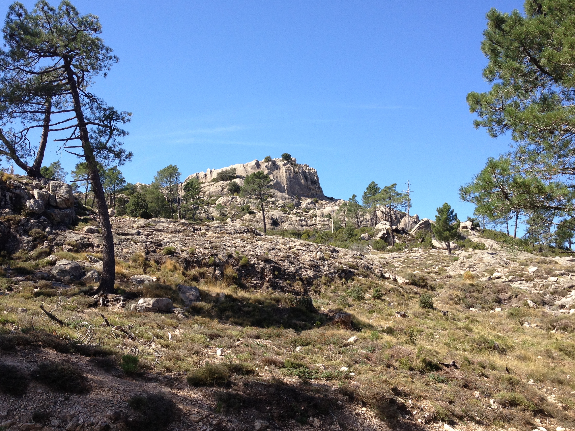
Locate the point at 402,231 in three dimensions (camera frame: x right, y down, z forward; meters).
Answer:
(18.58, 2.53, 60.83)

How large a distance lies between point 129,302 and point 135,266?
419cm

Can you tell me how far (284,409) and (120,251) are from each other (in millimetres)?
13309

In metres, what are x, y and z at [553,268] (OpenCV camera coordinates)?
(18.59, 3.71, 26.69)

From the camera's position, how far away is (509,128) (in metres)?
10.1

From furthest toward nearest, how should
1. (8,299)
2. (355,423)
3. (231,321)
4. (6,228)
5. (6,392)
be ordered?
(6,228) → (231,321) → (8,299) → (355,423) → (6,392)

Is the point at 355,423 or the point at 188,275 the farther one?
the point at 188,275

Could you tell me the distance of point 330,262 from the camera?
2248 cm

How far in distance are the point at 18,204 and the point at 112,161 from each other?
249 inches

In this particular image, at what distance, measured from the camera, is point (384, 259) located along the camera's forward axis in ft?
118

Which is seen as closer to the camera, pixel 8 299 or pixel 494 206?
pixel 494 206

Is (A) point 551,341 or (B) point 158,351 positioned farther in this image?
(A) point 551,341

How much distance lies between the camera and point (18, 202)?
17.1m

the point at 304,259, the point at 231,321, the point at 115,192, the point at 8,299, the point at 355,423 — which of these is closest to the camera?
the point at 355,423

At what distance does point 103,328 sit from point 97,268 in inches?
237

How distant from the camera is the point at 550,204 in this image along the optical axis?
8.74 metres

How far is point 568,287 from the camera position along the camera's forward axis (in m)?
22.3

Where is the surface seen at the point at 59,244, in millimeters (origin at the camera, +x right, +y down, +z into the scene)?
(-10197, 1290, 16390)

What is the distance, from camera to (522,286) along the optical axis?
78.2 feet

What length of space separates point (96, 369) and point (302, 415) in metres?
4.06

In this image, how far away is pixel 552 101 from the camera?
1007cm

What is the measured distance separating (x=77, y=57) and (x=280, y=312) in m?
12.8

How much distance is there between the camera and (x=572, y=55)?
8278 mm
